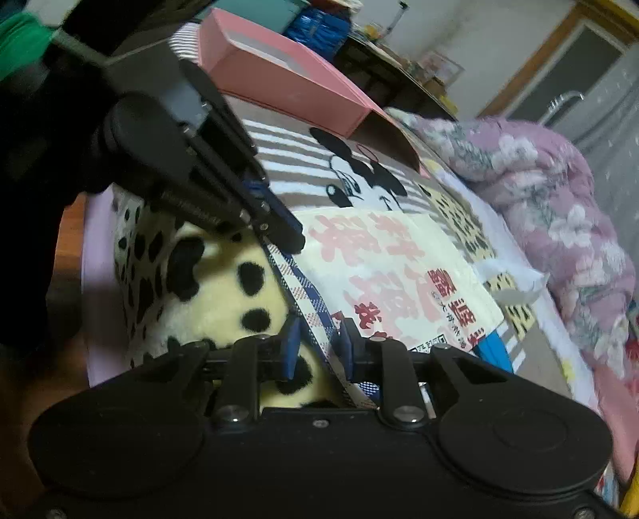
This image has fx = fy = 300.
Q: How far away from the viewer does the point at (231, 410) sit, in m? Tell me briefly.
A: Depth: 0.057m.
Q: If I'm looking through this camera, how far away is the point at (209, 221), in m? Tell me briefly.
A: Roughly 0.134m.
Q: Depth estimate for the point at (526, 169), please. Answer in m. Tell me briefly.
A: It's roughly 0.867m from the lens.
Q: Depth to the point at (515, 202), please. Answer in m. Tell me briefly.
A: Roughly 0.917m.
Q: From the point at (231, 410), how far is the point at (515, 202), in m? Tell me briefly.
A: 1.161m
